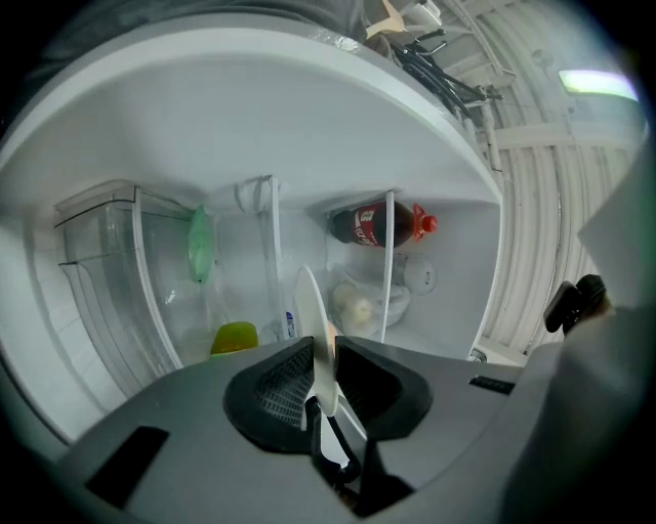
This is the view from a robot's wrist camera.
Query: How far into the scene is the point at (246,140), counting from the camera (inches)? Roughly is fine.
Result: 4
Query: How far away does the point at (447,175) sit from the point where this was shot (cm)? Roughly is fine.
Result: 16
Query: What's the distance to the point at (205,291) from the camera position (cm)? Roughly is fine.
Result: 35
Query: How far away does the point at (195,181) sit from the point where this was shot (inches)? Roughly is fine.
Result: 6
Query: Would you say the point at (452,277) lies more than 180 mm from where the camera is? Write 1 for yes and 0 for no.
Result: 1
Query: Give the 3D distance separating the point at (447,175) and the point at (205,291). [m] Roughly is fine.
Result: 0.56
